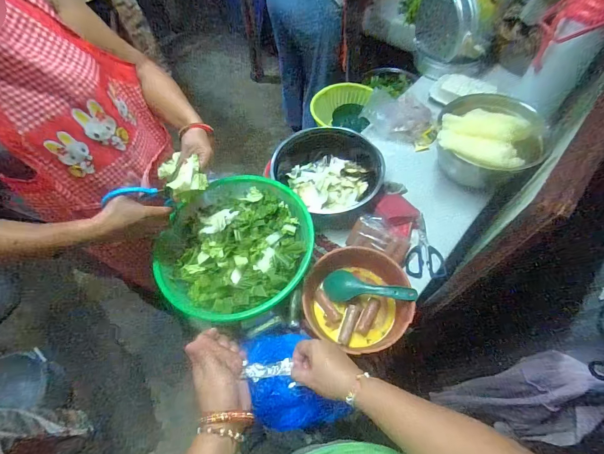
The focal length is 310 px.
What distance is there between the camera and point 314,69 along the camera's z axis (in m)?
1.343

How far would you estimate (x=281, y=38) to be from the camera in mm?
1347

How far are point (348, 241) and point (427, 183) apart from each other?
1.011ft

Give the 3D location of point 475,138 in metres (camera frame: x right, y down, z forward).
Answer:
(0.392, -0.200, 0.709)

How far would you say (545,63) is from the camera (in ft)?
2.615

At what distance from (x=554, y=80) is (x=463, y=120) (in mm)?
300

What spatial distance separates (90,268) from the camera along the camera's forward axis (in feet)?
4.532

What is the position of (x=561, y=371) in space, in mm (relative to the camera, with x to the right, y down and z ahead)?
(375, 209, 455)

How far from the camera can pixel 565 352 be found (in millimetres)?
453

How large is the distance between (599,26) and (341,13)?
0.786 meters

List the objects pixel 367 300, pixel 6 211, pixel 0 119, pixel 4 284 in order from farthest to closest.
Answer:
pixel 4 284
pixel 367 300
pixel 6 211
pixel 0 119

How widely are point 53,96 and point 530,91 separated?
42.43 inches

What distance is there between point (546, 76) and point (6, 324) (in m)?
2.286

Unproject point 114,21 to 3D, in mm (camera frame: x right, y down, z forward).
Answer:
(-1033, -1130, 1731)

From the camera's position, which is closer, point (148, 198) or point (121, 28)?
point (148, 198)

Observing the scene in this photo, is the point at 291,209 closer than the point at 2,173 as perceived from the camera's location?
No

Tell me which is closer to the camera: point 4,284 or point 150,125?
point 150,125

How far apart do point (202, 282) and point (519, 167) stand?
71.0 cm

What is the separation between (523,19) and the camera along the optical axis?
1032mm

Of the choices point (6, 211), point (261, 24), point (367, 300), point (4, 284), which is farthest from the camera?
point (261, 24)

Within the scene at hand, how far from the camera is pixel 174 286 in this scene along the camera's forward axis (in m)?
0.653

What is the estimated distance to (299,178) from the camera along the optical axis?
855mm

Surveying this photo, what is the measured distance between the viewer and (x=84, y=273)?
53.82 inches
